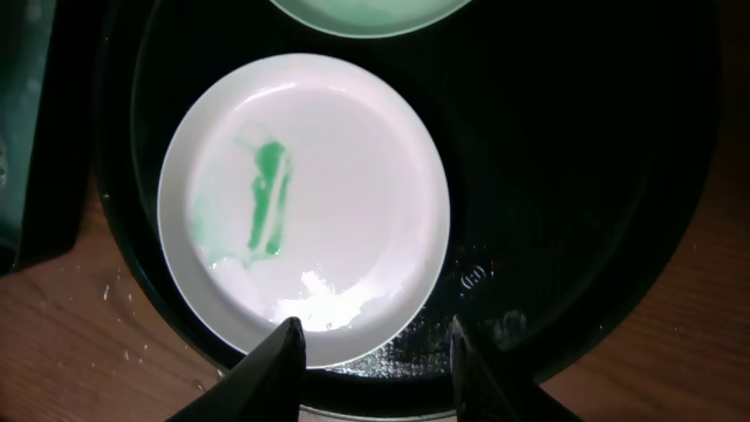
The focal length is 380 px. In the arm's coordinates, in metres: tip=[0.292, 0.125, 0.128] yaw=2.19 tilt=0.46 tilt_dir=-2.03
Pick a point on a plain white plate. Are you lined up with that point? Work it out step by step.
Plain white plate: pixel (306, 209)
Spot straight below the gripper: (423, 264)
Error right in the image ≈ -0.074 m
Error up in the image ≈ 0.031 m
Image right, in the arm's axes = (cos(yaw), sin(yaw)) = (cos(2.19), sin(2.19)) = (-0.580, 0.814)
Image up, in the arm's axes = (-sin(yaw), cos(yaw)) = (-0.814, -0.580)
Move = error right × image right + error up × image up = -0.074 × (-0.580, 0.814) + 0.031 × (-0.814, -0.580) = (0.018, -0.078) m
Target = tip + move = (0.292, 0.125) + (0.018, -0.078) = (0.310, 0.047) m
Length of the move = √(0.018² + (-0.078)²) = 0.080 m
Lined up (within 0.02 m)? 0.080 ≥ 0.02, so no
